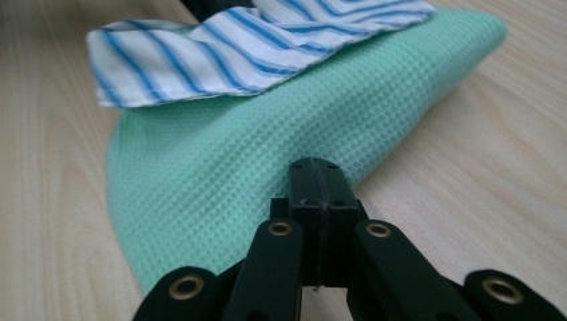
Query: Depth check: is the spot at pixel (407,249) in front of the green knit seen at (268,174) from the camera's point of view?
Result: yes
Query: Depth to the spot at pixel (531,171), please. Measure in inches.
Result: Estimated at 4.6in.
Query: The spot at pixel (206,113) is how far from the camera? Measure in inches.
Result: 4.0in.
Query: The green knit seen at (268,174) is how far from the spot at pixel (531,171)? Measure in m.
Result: My estimate is 0.108m.
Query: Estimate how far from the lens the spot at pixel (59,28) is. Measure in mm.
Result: Somewhere near 211mm.
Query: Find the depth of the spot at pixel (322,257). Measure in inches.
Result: I'd say 2.9in.
